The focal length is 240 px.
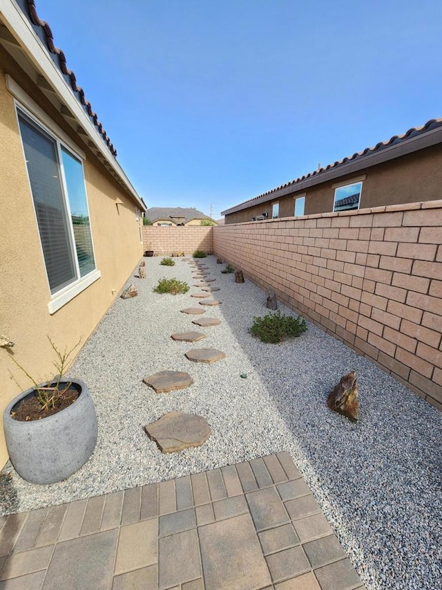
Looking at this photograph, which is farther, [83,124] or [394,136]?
[394,136]

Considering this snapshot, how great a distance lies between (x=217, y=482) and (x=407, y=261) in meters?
2.79

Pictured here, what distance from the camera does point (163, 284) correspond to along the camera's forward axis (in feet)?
22.5

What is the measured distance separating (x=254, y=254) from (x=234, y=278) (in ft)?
4.39

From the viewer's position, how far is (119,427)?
2.12 m

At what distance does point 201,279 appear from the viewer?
8.69 metres

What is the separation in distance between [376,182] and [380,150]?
0.82 meters

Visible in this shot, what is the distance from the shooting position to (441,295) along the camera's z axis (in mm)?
2213

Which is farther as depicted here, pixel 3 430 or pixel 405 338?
pixel 405 338

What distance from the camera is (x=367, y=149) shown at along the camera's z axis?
5.01 meters

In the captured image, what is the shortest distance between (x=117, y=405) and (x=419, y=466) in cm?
260

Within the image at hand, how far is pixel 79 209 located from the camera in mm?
3729

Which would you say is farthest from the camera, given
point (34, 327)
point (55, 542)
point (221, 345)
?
point (221, 345)

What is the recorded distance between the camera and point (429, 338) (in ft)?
7.63

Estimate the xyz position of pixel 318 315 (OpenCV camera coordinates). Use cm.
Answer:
(175, 36, 421)

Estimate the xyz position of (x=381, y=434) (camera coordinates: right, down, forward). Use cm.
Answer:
(138, 120, 203)

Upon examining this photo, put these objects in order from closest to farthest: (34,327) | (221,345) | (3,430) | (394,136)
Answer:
(3,430) → (34,327) → (221,345) → (394,136)

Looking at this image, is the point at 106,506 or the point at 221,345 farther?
the point at 221,345

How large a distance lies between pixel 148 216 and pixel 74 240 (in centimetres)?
4837

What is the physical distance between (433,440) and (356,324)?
62.9 inches

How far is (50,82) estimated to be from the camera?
83.3 inches

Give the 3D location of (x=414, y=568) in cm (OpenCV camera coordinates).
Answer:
(97, 138, 119)

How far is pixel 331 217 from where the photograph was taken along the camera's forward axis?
3838 mm
